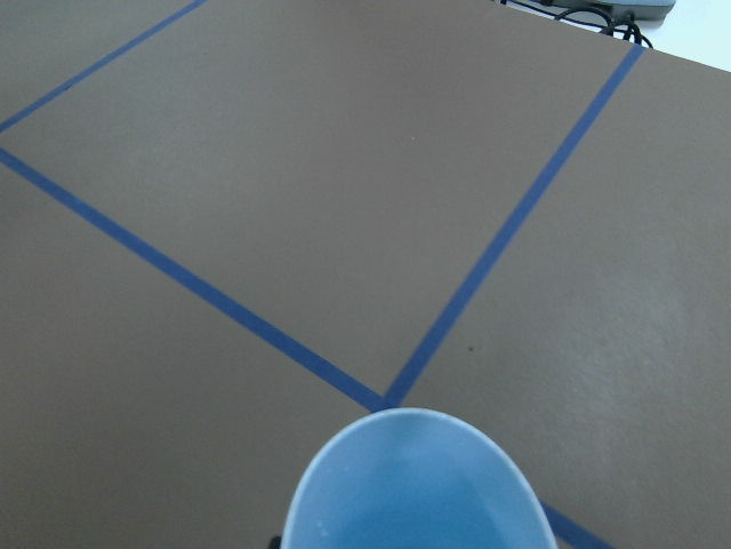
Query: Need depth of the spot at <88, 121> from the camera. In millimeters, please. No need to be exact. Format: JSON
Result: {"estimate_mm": 436}
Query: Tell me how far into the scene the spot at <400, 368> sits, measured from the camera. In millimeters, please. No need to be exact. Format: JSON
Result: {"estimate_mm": 296}
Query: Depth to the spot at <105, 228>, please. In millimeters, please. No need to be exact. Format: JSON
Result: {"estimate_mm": 367}
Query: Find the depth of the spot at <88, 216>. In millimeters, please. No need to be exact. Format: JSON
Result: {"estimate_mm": 374}
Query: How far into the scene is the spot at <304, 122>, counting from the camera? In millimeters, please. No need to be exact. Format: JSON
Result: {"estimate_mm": 423}
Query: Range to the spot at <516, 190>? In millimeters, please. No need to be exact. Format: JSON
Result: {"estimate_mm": 370}
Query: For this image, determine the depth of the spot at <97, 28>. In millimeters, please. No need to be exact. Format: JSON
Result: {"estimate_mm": 522}
